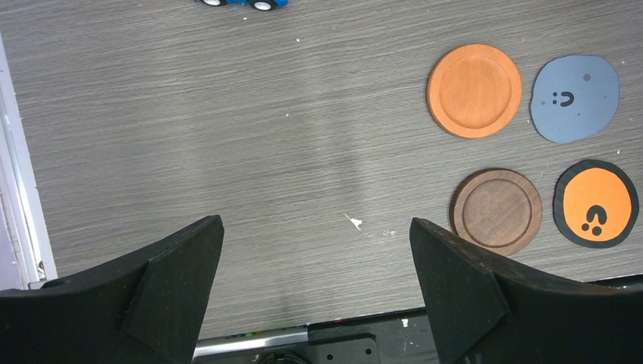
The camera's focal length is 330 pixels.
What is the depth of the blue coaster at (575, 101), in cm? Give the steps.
Real size ≈ 8.3 cm
Edge pixels: (532, 99), (618, 99)
Size in the image = 618 − 532 = 86 px
Depth = focal length × real size / size in the image = 330 × 8.3 / 86 = 31.8 cm
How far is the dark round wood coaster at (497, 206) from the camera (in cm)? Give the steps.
Real size ≈ 9.0 cm
Edge pixels: (457, 191), (538, 227)
Size in the image = √((538 − 457)² + (227 − 191)²) = 89 px
Depth = focal length × real size / size in the image = 330 × 9.0 / 89 = 33.4 cm
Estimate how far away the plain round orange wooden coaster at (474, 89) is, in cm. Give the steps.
Real size ≈ 9.1 cm
Edge pixels: (440, 125), (508, 57)
Size in the image = √((508 − 440)² + (125 − 57)²) = 96 px
Depth = focal length × real size / size in the image = 330 × 9.1 / 96 = 31.3 cm
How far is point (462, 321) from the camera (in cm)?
9.4
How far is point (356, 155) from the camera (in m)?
0.327
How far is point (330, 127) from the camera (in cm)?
32.5
